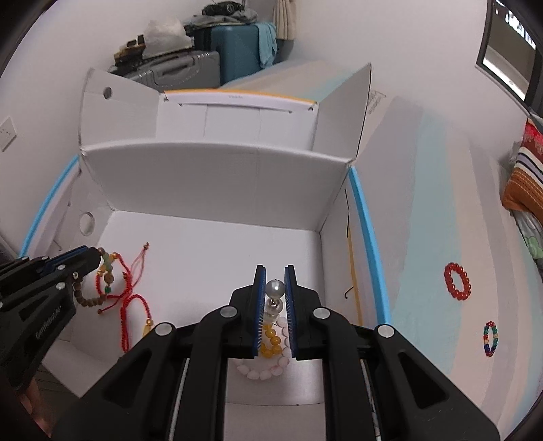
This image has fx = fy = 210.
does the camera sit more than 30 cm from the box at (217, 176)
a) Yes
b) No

b

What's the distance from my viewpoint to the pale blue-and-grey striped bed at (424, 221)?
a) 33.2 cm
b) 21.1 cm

a

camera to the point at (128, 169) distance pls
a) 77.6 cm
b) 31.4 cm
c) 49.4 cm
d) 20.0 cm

d

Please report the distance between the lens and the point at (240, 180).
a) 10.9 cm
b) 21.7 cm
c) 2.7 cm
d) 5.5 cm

b

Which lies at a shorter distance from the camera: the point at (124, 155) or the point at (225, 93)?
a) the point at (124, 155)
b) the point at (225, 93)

a

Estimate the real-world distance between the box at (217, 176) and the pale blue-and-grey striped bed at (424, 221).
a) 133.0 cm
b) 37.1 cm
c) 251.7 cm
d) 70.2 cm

b

